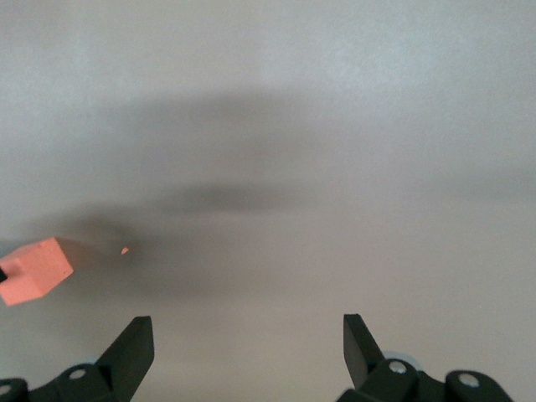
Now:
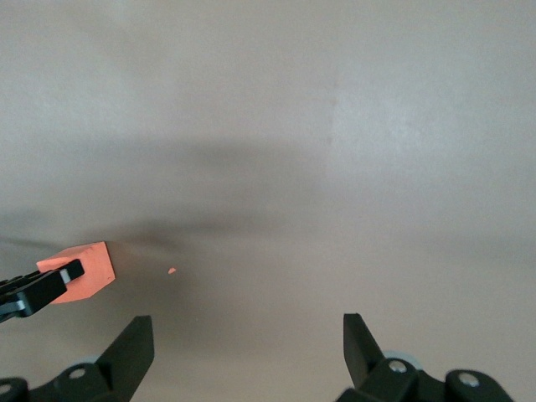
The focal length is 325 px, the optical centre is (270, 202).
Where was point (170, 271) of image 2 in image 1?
[123, 252]
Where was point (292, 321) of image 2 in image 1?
[255, 285]
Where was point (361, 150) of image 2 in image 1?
[297, 97]
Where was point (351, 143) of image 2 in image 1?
[285, 91]
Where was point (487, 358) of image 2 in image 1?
[458, 301]
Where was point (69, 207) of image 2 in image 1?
[10, 198]
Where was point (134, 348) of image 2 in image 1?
on the gripper
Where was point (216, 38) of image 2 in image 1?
out of view
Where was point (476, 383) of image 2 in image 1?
on the gripper
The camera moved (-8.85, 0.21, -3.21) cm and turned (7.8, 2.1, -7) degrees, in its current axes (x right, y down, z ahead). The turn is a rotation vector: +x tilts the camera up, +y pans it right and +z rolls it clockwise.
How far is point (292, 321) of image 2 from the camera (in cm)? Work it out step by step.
Same point in image 1: (255, 285)
Lens distortion: small
Corrected for the turn = (255, 285) rotated by (-7.8, -2.1, 7) degrees = (229, 331)
Shift in x = 229 - 292 = -63 px
Pixels from centre = 229 - 270 = -41 px
Depth = (focal length · move right - pixels from centre · move ahead) / shift = (325 · (-8.85) - (-41) · (-3.21)) / (-63) = (-2876.25 - 131.61) / (-63) = -3007.86 / (-63) = 47.7 cm
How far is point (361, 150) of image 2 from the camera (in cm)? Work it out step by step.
Same point in image 1: (297, 97)
Lens distortion: small
Corrected for the turn = (297, 97) rotated by (-7.8, -2.1, 7) degrees = (294, 147)
Shift in x = 294 - 361 = -67 px
Pixels from centre = 294 - 270 = 24 px
Depth = (focal length · move right - pixels from centre · move ahead) / shift = (325 · (-8.85) - 24 · (-3.21)) / (-67) = (-2876.25 - (-77.04)) / (-67) = -2799.21 / (-67) = 41.8 cm
